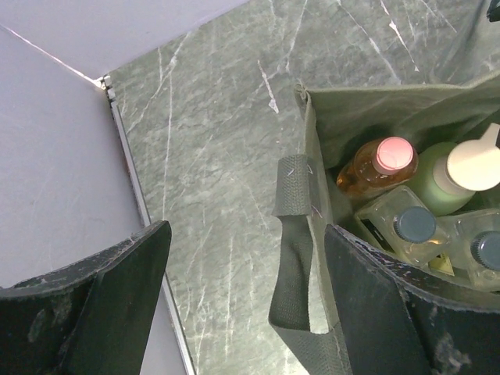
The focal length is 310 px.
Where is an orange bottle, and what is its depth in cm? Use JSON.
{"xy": [386, 162], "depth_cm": 27.7}
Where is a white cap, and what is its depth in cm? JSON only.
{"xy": [473, 163], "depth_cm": 27.9}
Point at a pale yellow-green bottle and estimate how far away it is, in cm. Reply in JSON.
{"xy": [454, 171], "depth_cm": 28.3}
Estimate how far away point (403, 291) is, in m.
0.076
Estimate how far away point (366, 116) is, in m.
0.279
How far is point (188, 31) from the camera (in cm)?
57.6
